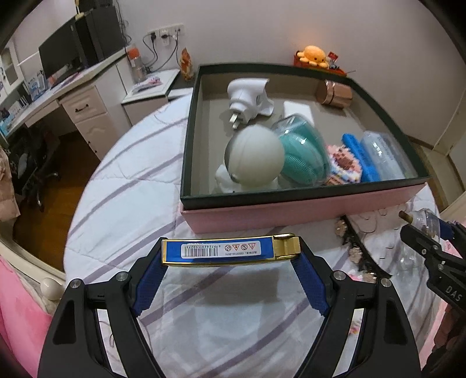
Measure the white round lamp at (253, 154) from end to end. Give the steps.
True span ≈ 4.0 cm
Edge pixels: (242, 129), (266, 183)
Span in the image = √((266 - 242)² + (183 - 129)²) = 59 px
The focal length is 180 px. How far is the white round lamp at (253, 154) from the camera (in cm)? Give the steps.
Depth = focal length · true span / span in the image = 180 · 4.0 / 59 = 12.2 cm
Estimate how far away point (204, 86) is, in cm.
24.5
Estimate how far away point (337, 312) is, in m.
0.046
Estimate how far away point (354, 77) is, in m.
0.957
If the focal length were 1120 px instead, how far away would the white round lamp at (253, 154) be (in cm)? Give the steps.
Depth = focal length · true span / span in the image = 1120 · 4.0 / 59 = 75.9 cm
